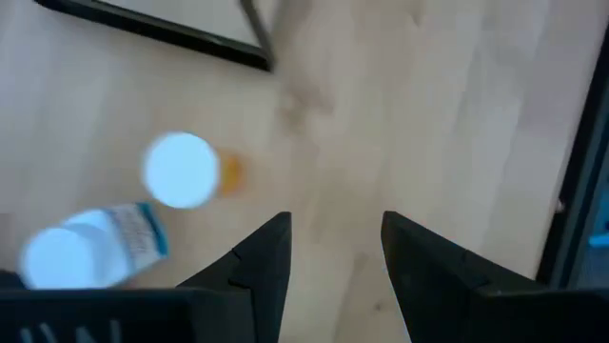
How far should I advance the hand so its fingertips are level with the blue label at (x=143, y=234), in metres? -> 0.093 metres ahead.
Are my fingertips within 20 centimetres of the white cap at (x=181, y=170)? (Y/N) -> Y
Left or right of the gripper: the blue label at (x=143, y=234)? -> My answer: left.
